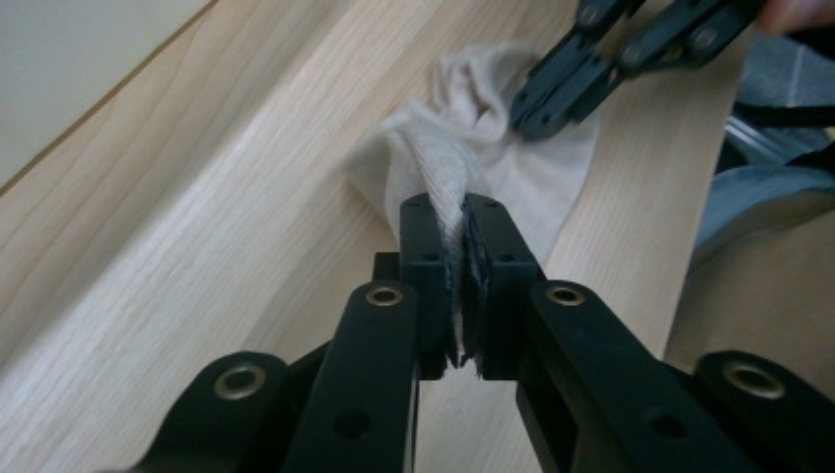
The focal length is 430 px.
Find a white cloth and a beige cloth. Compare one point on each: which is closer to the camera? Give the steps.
White cloth: pixel (444, 150), depth ~ 12.0 cm
Beige cloth: pixel (757, 298), depth ~ 21.4 cm
Compare the depths: 12.0 < 21.4
Closer: white cloth
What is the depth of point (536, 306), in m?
0.073
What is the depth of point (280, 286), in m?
0.151
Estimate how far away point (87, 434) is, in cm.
12.6
